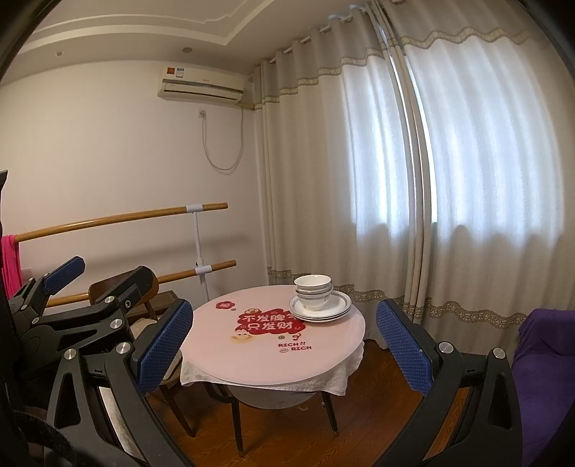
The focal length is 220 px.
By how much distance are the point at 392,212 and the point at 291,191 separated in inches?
35.43

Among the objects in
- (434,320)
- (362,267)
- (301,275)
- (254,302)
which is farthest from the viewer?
(301,275)

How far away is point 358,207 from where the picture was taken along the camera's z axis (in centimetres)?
142.9

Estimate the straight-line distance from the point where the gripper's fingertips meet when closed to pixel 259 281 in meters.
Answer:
2.40

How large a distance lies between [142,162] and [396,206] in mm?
1916

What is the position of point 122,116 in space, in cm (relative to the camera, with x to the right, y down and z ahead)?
(-132.5, -103.0, 127.4)

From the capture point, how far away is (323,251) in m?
1.76

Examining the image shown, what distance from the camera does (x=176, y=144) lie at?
166.7cm

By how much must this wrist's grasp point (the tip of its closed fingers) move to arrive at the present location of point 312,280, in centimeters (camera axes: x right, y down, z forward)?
(9.7, 9.8, 60.8)

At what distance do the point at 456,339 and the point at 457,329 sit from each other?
0.265 feet

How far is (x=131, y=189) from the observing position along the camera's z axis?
145.6 cm

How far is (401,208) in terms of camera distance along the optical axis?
122.9cm

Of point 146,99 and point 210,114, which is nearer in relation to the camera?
point 146,99

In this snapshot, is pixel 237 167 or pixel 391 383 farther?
pixel 237 167

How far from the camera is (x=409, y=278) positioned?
1.23m

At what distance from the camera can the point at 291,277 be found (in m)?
2.06

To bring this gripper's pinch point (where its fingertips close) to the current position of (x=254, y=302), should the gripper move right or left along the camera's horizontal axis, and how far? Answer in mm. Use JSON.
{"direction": "left", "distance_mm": 111}

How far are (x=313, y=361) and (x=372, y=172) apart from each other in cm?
124.4

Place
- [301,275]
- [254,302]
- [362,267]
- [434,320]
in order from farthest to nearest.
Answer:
[301,275] > [362,267] > [434,320] > [254,302]

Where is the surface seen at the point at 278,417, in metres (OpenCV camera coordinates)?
(-0.023, 0.934, 0.908)

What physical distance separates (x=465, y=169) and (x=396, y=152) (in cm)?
44.8

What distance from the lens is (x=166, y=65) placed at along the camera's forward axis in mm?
1409

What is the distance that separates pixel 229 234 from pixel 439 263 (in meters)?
1.82

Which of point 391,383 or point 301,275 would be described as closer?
point 391,383

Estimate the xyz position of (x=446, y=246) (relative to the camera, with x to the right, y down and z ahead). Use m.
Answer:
(0.917, 0.032, 1.009)

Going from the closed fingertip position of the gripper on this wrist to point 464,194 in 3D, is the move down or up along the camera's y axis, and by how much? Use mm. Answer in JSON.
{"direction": "up", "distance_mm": 283}

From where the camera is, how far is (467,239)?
2.969 feet
